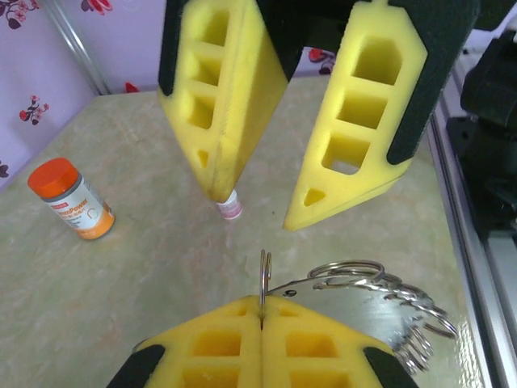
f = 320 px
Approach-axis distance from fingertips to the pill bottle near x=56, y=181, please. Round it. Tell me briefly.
25 cm ahead.
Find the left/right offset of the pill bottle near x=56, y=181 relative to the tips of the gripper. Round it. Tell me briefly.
Probably 24 cm to the left.
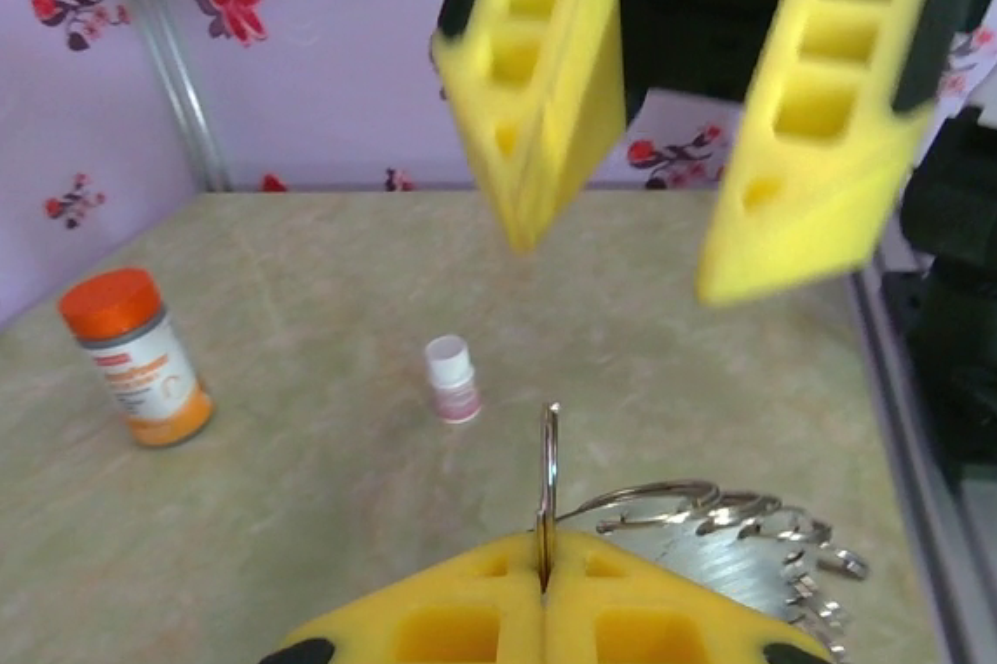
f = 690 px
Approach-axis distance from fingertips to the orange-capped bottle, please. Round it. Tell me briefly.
27 cm ahead.
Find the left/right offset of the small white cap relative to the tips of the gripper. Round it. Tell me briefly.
Probably 6 cm to the left.
